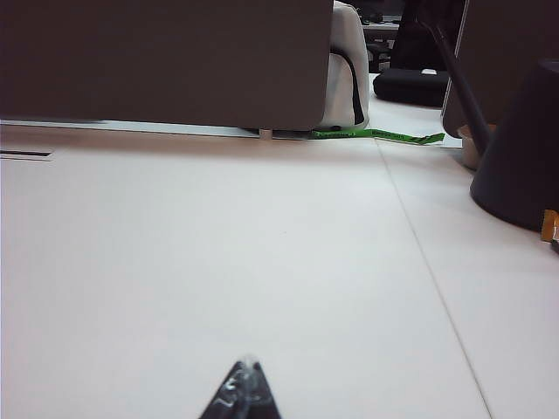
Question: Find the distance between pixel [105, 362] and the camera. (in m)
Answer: 0.278

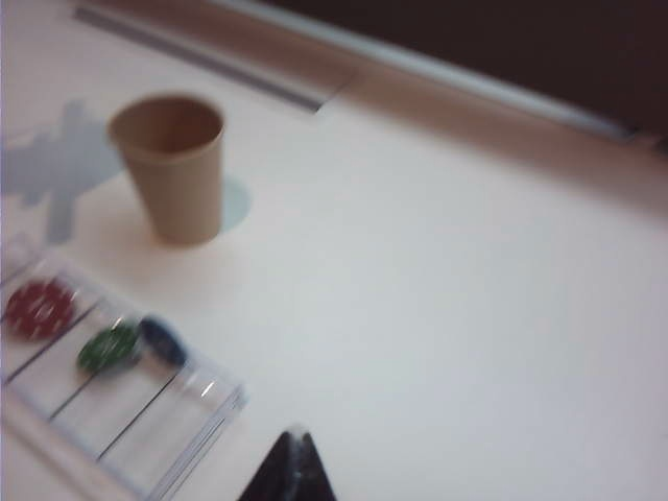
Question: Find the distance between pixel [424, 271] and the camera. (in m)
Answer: 0.374

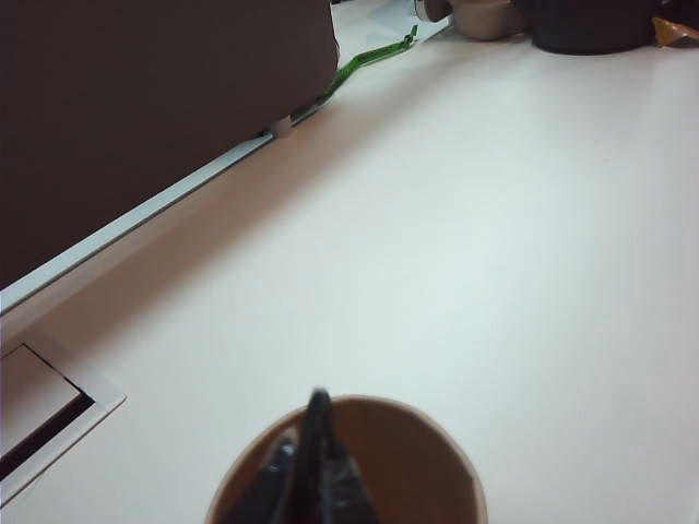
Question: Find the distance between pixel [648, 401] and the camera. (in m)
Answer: 0.241

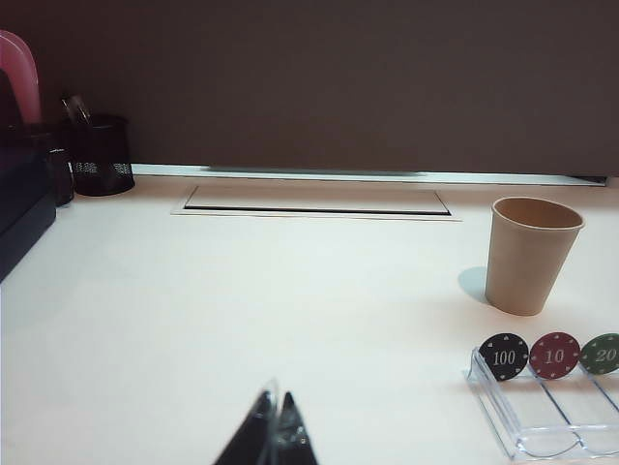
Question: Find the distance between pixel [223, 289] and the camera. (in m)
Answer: 0.425

